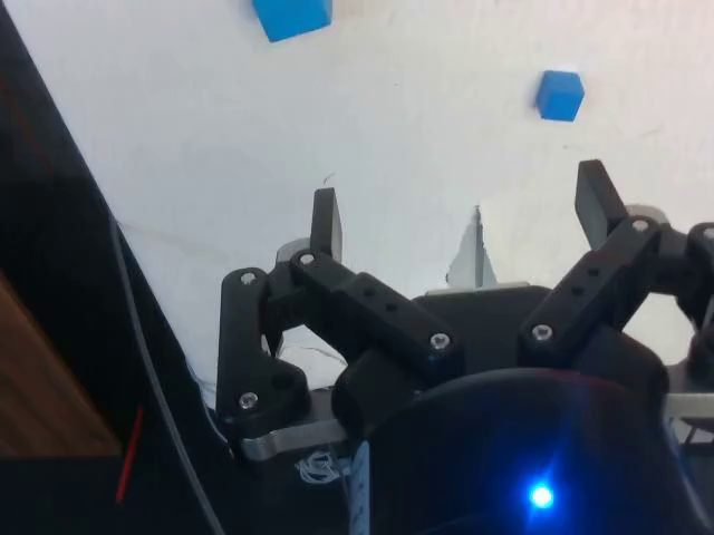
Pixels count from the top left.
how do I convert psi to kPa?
Multiply psi by about 6.895 to get kPa.

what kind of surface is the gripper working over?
It's over a white surface with a few marks on it.

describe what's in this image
A wrist-camera view of a black two-finger gripper with a glowing blue light, held over a white surface with blue objects on it.

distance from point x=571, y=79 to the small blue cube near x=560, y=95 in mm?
The small blue cube near x=560, y=95 lies at a distance from point x=571, y=79 of about 21mm.

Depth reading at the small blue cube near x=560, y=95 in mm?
The estimated depth of the small blue cube near x=560, y=95 from the camera is 559mm.

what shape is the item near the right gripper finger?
a cube

